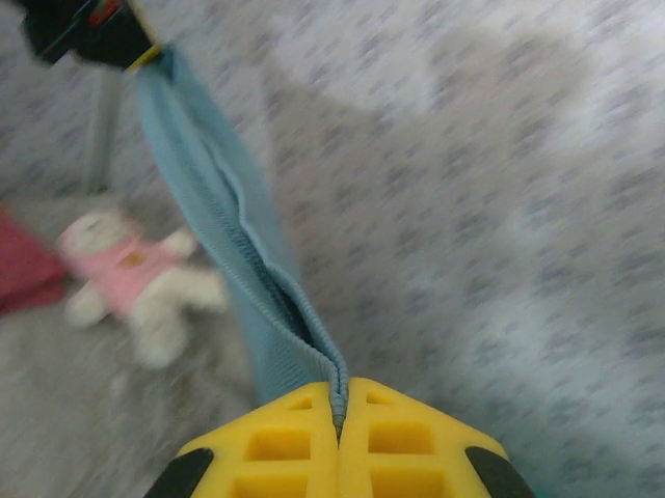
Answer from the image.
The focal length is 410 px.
Operator: Which one is deeper in the image, the spot at [15, 250] or the spot at [581, 123]? Reply in plain English.
Robot: Of the spot at [581, 123] and the spot at [15, 250], the camera is farther from the spot at [15, 250].
Operator: Could you figure out which of the spot at [411, 233] and the spot at [26, 230] is farther away? Reply in plain English.
Robot: Of the spot at [411, 233] and the spot at [26, 230], the more remote from the camera is the spot at [26, 230].
Operator: Find the distance between the spot at [383, 273] and the camera. Reply in plain English.
Robot: By my estimate, the spot at [383, 273] is 23.7 inches from the camera.
Operator: Check whether the spot at [468, 129] lies at a greater depth than the spot at [337, 409].
Robot: Yes
Operator: The spot at [411, 233] and the spot at [468, 129]: distance? Reply in plain English.
Robot: The straight-line distance between the spot at [411, 233] and the spot at [468, 129] is 6.1 inches.
Operator: How far does the spot at [383, 273] sit from the spot at [581, 123]? Reply in plain English.
Robot: The 3D distance between the spot at [581, 123] and the spot at [383, 273] comes to 12.1 inches.
